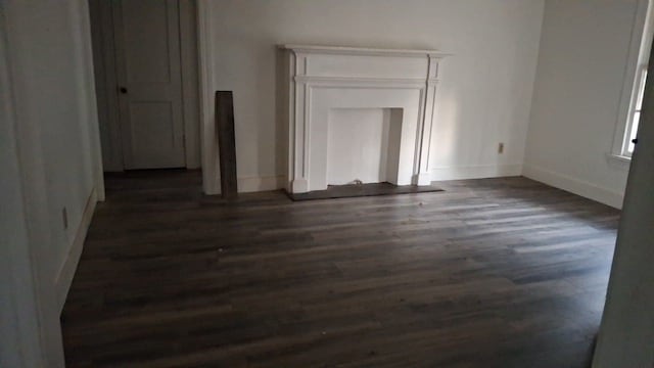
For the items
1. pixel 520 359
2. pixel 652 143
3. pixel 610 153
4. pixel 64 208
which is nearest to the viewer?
pixel 652 143

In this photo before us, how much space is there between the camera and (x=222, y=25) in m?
4.54

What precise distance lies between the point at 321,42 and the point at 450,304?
10.0 feet

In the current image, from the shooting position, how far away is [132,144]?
572 centimetres

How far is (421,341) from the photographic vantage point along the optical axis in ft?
7.85

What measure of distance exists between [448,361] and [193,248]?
6.39ft

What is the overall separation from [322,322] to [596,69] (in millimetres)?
4104

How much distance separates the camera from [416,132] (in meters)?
5.32

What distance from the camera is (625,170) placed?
15.5ft

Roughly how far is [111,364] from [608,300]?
81.2 inches

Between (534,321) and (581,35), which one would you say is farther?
(581,35)

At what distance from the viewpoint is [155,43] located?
18.1ft

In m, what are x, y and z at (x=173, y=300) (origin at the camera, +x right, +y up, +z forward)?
(-0.84, -0.64, 2.72)

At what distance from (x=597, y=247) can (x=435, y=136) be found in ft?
7.47

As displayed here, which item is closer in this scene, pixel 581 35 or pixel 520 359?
pixel 520 359

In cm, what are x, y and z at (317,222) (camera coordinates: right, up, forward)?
(-8, -32, 411)

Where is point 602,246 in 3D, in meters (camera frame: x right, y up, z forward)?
(2.07, -0.47, 3.74)

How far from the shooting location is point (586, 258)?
352cm

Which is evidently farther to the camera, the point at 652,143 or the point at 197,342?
the point at 197,342

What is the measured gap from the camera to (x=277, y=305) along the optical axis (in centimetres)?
270

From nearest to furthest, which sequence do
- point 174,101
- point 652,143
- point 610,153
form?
1. point 652,143
2. point 610,153
3. point 174,101

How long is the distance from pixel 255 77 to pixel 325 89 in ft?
2.22

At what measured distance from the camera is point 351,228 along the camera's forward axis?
3.98 m
